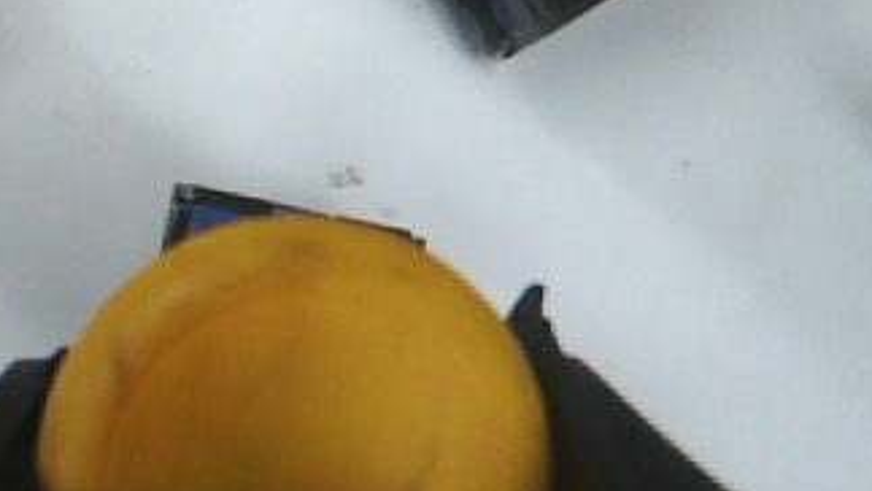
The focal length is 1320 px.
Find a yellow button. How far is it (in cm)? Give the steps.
Pixel: (295, 446)
Edge pixels: (44, 481), (546, 481)
Apparent size = 546 - 44 = 502 px
True size ≈ 3.9 cm
Distance from the camera = focal length · true size / apparent size = 1320 · 3.9 / 502 = 10.3 cm
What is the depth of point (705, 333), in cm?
19.5
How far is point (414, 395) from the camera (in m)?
0.099
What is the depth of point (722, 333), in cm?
19.5
